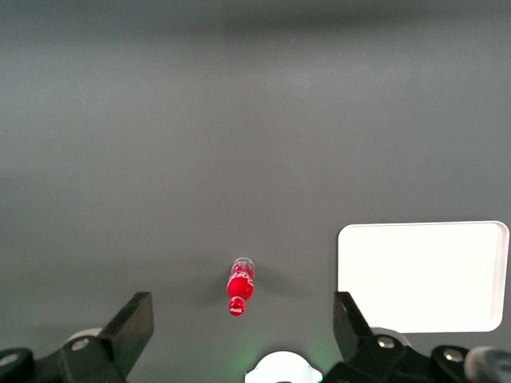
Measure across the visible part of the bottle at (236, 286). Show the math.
Physical span ≈ 5.2 cm
Endpoints: (227, 286), (253, 287)
Apparent span = √((253 - 227)² + (287 - 286)²) = 26 px
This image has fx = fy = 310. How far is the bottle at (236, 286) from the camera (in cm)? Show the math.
Depth = focal length · physical span / apparent span = 310 · 5.2 / 26 = 62.0 cm
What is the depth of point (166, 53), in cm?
65.0
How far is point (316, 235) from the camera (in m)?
0.699
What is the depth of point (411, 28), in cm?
63.1
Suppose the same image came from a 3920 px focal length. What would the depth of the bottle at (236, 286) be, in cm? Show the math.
Depth = focal length · physical span / apparent span = 3920 · 5.2 / 26 = 784.0 cm
